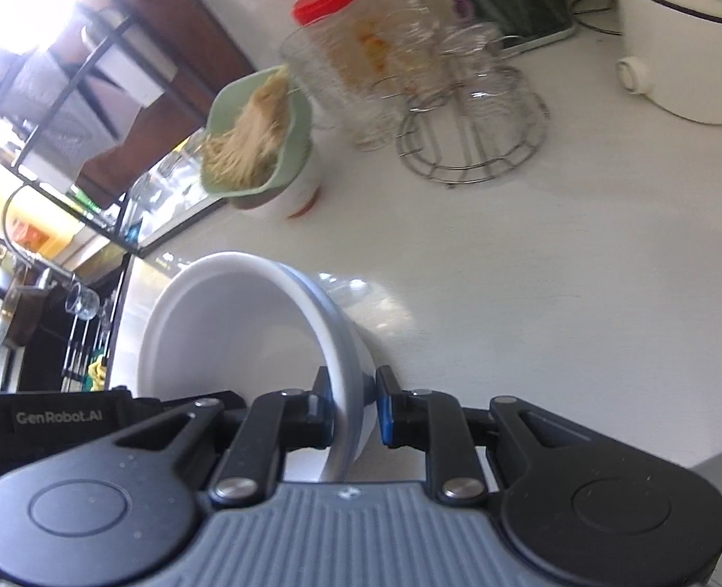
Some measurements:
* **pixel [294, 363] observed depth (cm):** 17.3
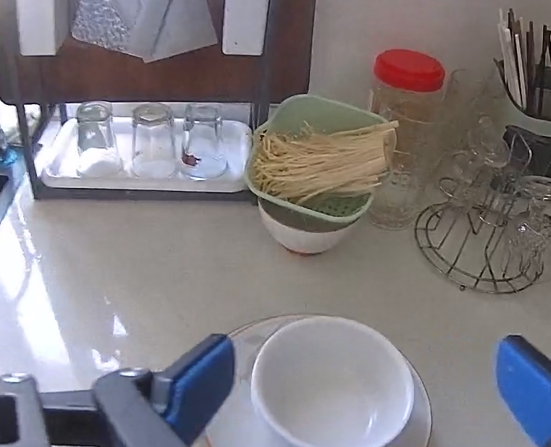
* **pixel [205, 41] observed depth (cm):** 56.4
